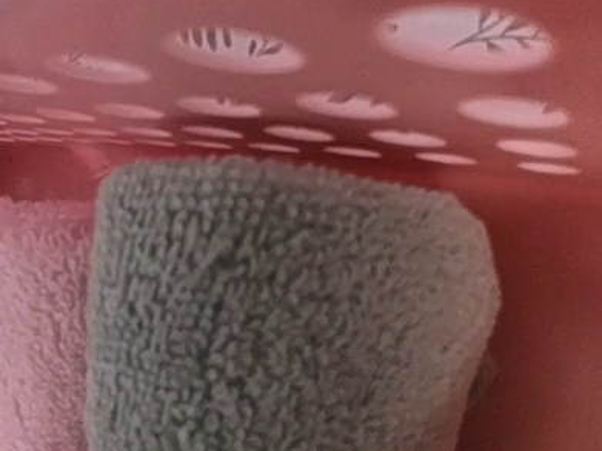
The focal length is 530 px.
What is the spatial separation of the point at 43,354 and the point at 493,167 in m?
0.088

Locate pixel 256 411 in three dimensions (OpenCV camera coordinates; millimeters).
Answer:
(-5, 20, 55)

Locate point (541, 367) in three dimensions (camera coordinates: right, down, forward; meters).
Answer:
(0.043, 0.025, 0.084)

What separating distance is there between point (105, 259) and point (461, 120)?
4.7 centimetres

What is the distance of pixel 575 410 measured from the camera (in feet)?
0.265

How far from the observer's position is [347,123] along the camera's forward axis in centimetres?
7.8

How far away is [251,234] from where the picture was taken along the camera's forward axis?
0.181ft

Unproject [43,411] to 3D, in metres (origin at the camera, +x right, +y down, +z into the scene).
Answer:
(-0.049, 0.035, 0.087)

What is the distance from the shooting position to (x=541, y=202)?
8.6cm

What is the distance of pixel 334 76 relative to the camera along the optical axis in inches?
2.23

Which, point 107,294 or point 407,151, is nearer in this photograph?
point 107,294

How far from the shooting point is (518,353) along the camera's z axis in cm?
8.7

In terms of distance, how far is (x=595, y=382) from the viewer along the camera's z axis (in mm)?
79

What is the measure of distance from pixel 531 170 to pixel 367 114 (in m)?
0.030

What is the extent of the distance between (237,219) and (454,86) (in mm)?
27

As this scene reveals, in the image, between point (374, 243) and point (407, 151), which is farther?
point (407, 151)

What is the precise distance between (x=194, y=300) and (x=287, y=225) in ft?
0.042

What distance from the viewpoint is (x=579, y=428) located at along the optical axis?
80mm

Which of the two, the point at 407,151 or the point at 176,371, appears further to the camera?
the point at 407,151

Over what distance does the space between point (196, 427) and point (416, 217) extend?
34 mm

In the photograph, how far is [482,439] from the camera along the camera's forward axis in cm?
9.0
